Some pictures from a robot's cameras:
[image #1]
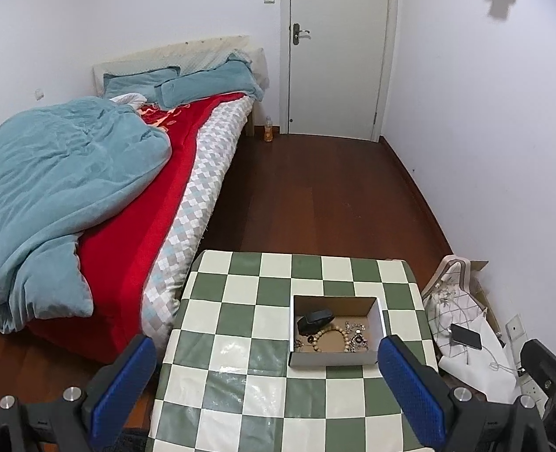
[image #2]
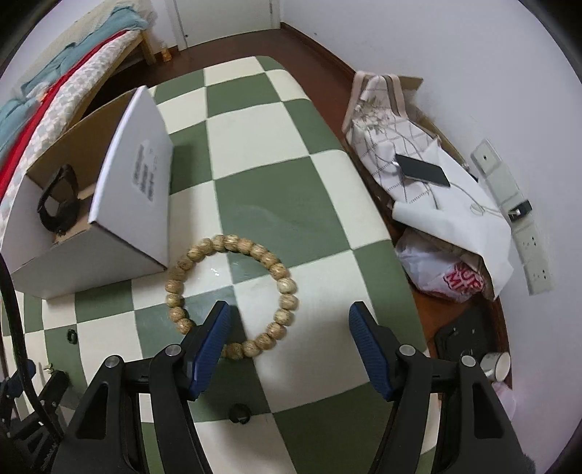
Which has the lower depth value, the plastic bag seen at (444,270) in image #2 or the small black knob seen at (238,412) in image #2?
the small black knob

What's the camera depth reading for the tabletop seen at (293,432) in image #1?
0.369 m

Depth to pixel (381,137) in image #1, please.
2.408 m

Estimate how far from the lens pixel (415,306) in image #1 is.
0.577 m

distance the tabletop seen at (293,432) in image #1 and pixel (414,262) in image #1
1.178 m

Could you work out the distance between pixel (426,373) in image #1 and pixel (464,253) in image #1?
1.377 m

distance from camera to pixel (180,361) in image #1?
0.463 m

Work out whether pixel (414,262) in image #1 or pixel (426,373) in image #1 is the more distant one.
pixel (414,262) in image #1

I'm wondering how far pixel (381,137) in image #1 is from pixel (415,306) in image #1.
2.218 m

